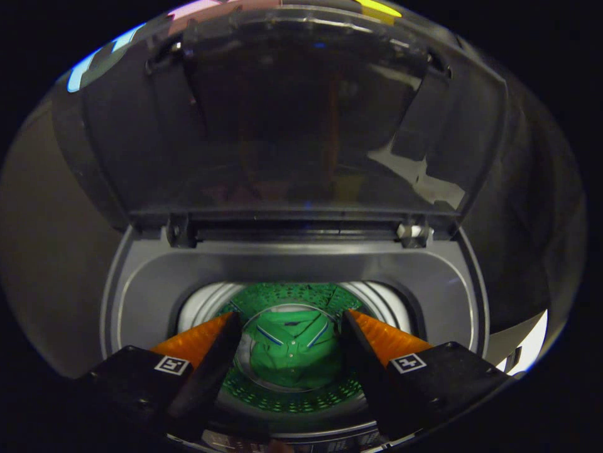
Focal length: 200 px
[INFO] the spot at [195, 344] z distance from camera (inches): 3.4
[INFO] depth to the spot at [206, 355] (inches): 3.0
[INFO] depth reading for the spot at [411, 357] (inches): 2.6
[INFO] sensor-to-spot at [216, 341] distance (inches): 3.7
